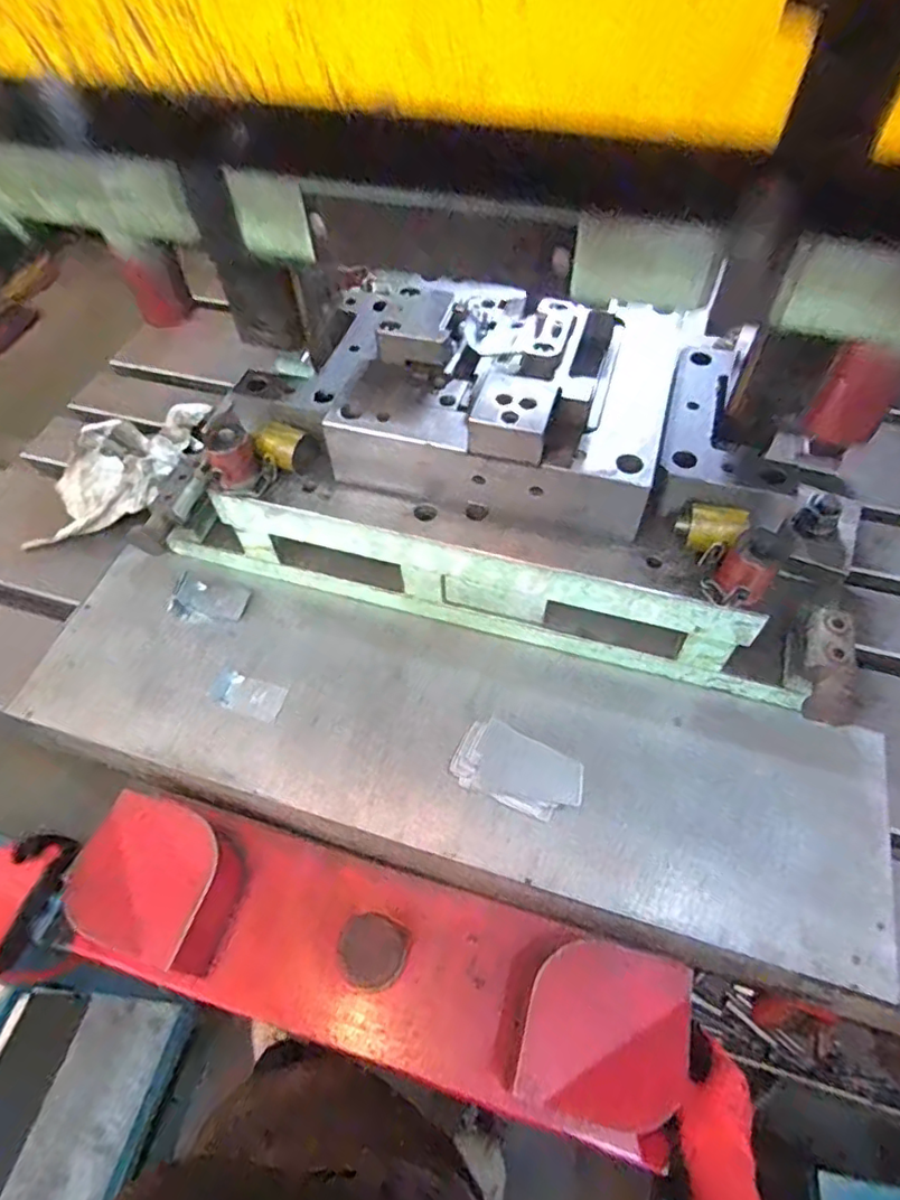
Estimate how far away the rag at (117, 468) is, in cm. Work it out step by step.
Edge pixels: (23, 550), (210, 407)
Real span: about 28.5 cm
Apparent span = sqrt((210 - 23)^2 + (550 - 407)^2) = 235 px
Focal length: about 640 px
Distance from the camera = focal length * real span / apparent span = 640 * 28.5 / 235 = 77.6 cm
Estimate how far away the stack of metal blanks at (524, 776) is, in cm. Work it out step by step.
Edge pixels: (459, 743), (581, 803)
Real span: about 11.9 cm
Apparent span = sqrt((581 - 459)^2 + (803 - 743)^2) = 136 px
Distance from the camera = focal length * real span / apparent span = 640 * 11.9 / 136 = 56.0 cm
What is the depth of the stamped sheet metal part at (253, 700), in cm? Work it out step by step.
Edge pixels: (212, 684), (282, 708)
Real span: about 7.2 cm
Apparent span = sqrt((282 - 212)^2 + (708 - 684)^2) = 74 px
Distance from the camera = focal length * real span / apparent span = 640 * 7.2 / 74 = 62.3 cm
